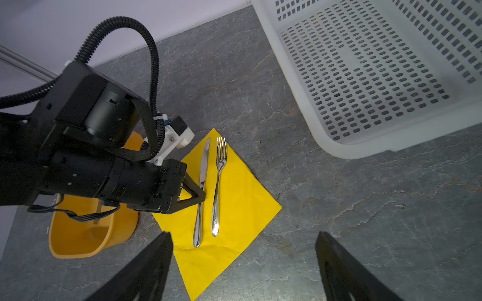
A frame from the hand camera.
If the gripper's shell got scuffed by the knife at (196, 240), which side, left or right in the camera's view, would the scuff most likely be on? Left.
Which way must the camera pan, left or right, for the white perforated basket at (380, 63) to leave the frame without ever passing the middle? Left.
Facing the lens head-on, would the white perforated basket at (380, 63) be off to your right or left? Left.
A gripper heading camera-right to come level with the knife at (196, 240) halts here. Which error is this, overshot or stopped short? Overshot.
